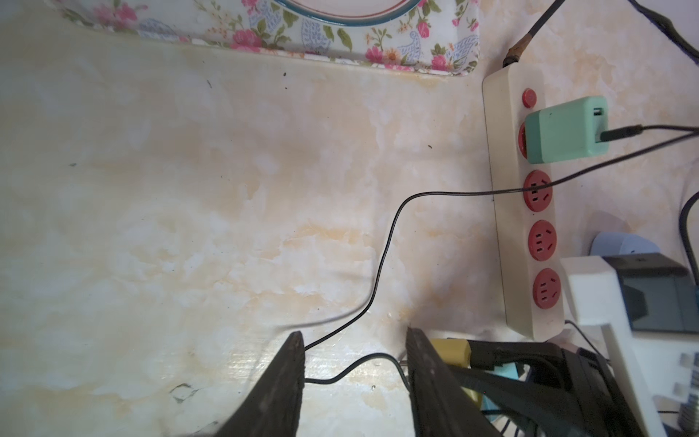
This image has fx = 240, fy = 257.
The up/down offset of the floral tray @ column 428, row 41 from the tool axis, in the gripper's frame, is 12 centimeters up.
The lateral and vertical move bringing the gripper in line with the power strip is 15 centimeters right and 8 centimeters up.
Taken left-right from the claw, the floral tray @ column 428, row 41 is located 7 centimeters right.
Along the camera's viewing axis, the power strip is 22 centimeters out.
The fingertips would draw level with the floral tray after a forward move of 20 centimeters.
